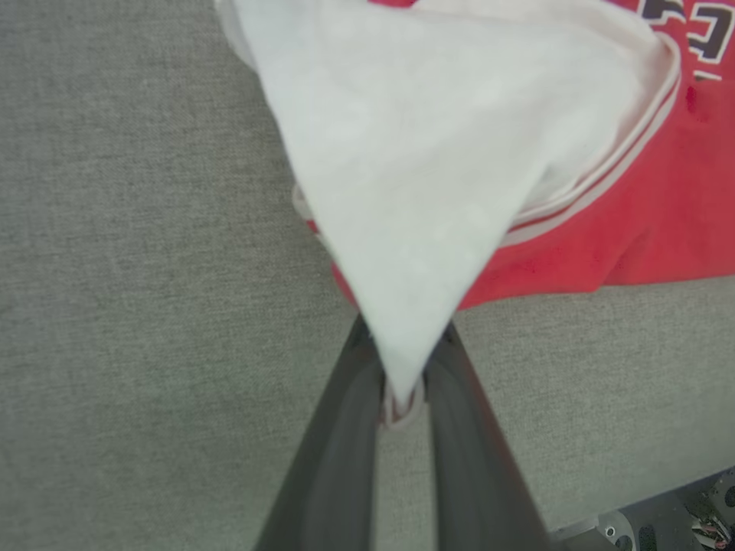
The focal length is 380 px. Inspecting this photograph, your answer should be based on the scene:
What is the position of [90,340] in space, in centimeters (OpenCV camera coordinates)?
(-8.9, 2.1, 12.4)

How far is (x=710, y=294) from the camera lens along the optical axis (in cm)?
15.4

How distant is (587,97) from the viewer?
0.366 ft

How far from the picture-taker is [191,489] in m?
0.134

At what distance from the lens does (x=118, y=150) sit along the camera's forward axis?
12.2 centimetres

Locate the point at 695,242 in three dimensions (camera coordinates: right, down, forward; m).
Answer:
(0.136, -0.013, 0.142)

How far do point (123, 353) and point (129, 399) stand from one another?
16 millimetres

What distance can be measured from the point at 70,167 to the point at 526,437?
191 mm

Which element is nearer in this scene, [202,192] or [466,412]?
[466,412]

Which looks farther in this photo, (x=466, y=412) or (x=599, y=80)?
(x=599, y=80)

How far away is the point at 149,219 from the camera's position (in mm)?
124

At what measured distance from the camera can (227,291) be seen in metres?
0.128

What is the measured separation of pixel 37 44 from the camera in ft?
0.386

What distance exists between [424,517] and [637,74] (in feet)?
0.603

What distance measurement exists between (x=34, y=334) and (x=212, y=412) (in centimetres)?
6.1

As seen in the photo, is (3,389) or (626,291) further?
(626,291)

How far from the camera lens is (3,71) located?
11.7 centimetres

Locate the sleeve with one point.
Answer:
(429, 167)
